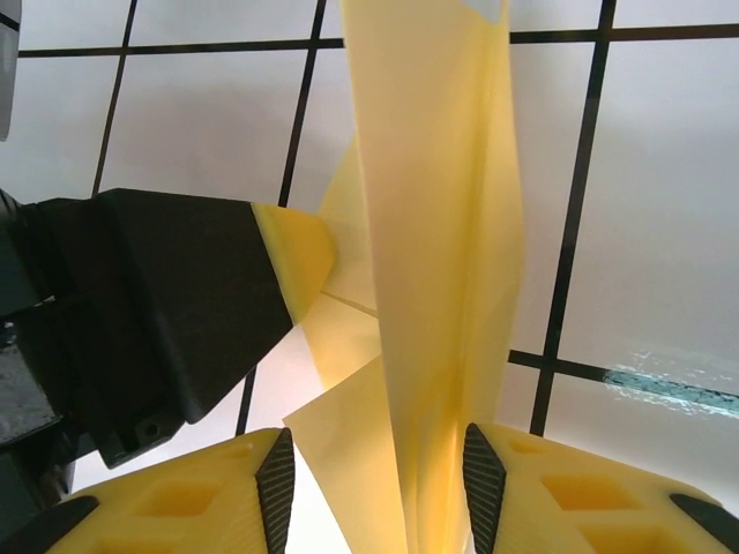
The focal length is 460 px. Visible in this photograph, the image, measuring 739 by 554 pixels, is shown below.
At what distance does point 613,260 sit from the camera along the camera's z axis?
0.13 metres

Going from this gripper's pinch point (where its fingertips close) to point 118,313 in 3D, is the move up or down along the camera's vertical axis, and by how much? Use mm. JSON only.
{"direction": "up", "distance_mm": 27}

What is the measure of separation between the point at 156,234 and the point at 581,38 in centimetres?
13.5

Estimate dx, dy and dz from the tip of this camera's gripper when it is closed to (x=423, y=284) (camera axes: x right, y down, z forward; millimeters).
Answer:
(14, -34, 45)

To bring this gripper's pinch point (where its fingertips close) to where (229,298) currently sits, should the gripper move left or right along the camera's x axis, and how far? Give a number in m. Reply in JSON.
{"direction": "left", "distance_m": 0.038}

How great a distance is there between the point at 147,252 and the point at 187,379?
0.104 ft

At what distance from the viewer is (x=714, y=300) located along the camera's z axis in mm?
121

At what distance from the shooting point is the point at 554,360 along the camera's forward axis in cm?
13.3

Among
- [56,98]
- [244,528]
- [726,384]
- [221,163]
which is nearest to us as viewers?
[244,528]

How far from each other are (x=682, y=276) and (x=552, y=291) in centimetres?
3.4

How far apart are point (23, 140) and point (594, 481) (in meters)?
0.28

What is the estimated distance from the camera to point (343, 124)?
0.539 ft

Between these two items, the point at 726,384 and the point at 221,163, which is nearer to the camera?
the point at 726,384

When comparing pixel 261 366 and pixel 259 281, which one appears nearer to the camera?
pixel 259 281

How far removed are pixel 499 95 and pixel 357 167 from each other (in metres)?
0.05

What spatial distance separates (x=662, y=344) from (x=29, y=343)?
151mm

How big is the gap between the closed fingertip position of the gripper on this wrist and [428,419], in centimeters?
4.3

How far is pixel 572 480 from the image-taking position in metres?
0.07

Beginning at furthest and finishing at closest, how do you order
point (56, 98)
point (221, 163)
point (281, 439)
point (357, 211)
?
point (56, 98) → point (221, 163) → point (357, 211) → point (281, 439)

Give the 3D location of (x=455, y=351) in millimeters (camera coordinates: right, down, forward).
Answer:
(26, 21, 138)

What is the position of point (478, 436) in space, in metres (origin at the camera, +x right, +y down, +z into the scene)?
(0.021, 0.030, 0.087)

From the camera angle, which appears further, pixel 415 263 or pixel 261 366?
pixel 261 366

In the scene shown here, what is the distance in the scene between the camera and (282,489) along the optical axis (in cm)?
9.1

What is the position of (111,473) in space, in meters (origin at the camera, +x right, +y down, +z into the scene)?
(-0.108, 0.080, 0.189)

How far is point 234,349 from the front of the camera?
11.6 cm

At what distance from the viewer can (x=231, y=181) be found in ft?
0.59

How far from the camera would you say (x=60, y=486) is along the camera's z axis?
0.09 metres
